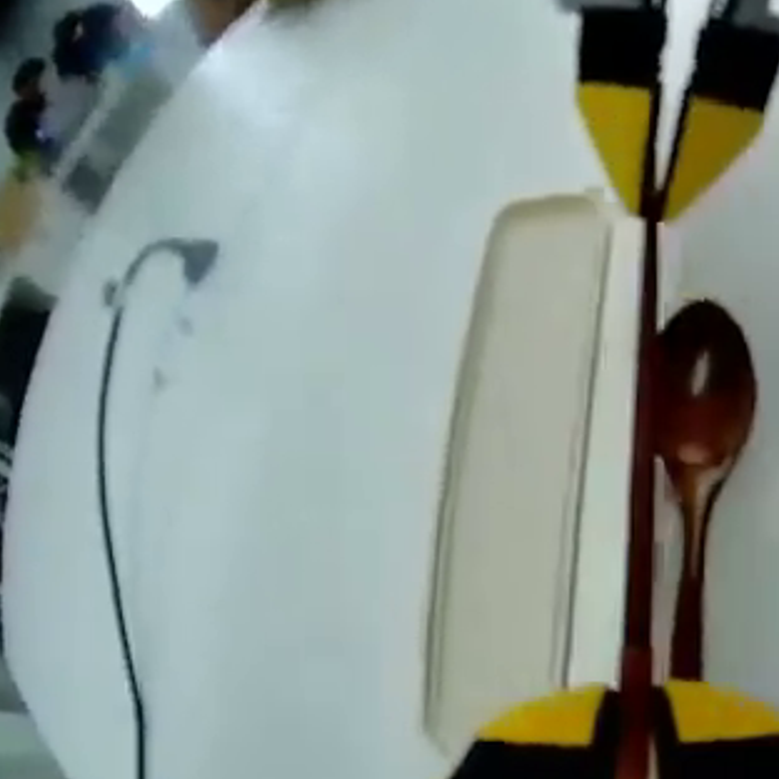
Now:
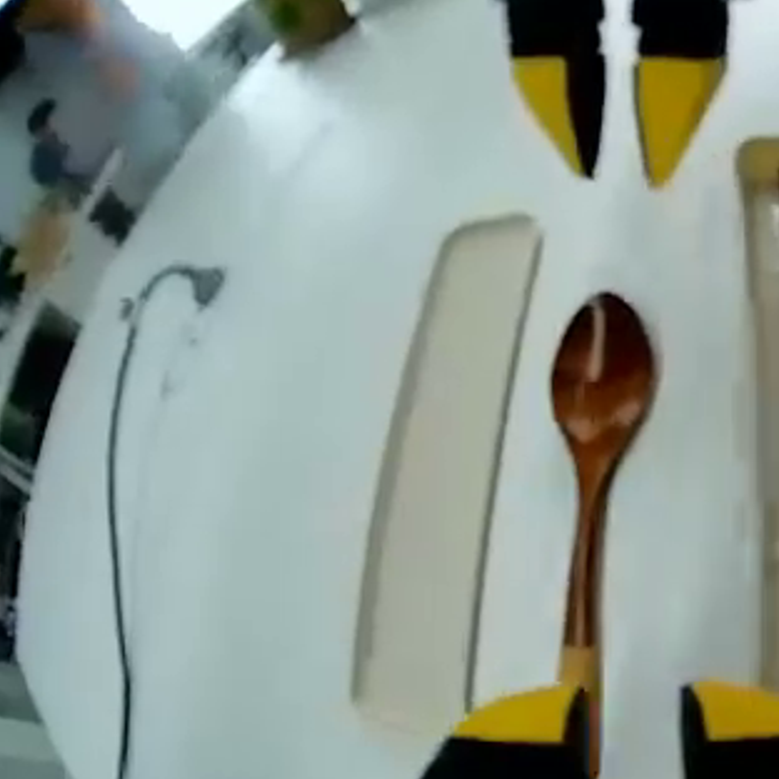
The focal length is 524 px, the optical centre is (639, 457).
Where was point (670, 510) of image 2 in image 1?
[774, 529]
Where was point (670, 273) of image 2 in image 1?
[759, 274]
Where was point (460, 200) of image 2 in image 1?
[507, 172]
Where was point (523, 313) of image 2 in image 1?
[598, 305]
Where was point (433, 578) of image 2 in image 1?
[515, 600]
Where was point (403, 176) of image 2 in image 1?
[433, 140]
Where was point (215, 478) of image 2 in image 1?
[231, 479]
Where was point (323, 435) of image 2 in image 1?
[363, 436]
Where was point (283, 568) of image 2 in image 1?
[326, 585]
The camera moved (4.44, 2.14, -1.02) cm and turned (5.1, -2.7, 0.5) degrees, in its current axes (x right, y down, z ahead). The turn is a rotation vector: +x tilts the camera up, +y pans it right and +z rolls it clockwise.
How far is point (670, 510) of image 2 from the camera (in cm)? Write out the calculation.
Same point in image 1: (774, 529)
Lens distortion: small
Without the rotation = (774, 529) rotated by (-5.1, 2.7, -0.5) degrees = (804, 577)
Shift in x = 804 - 670 = 134 px
Pixels from centre = 804 - 639 = 165 px
Depth = (focal length * move right - pixels from centre * move ahead) / shift = (524 * 4.44 - 165 * (-1.02)) / 134 = (2326.56 - (-168.3)) / 134 = 2494.86 / 134 = 18.6 cm
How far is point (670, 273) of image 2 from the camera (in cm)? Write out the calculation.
Same point in image 1: (759, 274)
Lens distortion: too large to triangulate
Depth by eye ~ 21.2 cm
